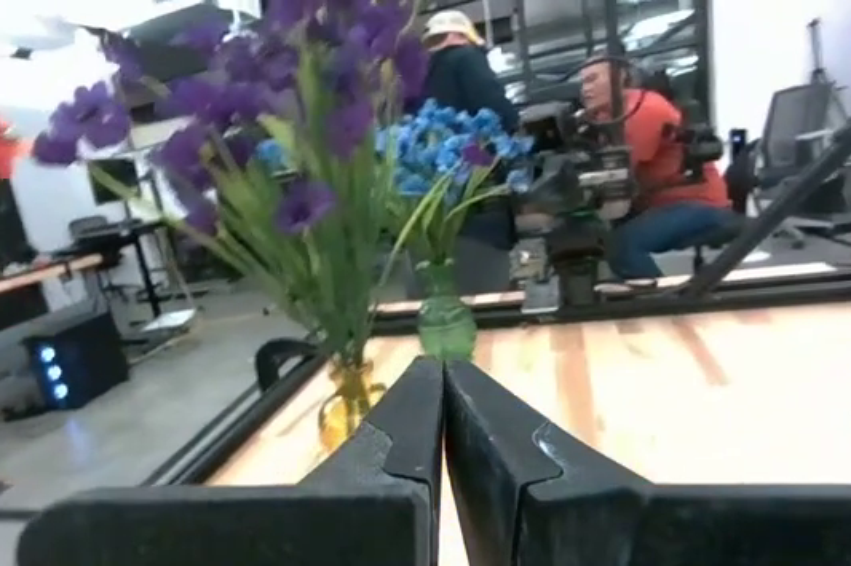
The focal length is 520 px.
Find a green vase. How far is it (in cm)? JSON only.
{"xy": [447, 332], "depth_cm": 63.0}
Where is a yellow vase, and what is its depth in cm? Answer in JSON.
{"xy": [356, 396], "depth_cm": 37.2}
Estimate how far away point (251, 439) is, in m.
0.566
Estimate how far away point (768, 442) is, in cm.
40.1
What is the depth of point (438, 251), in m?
0.609
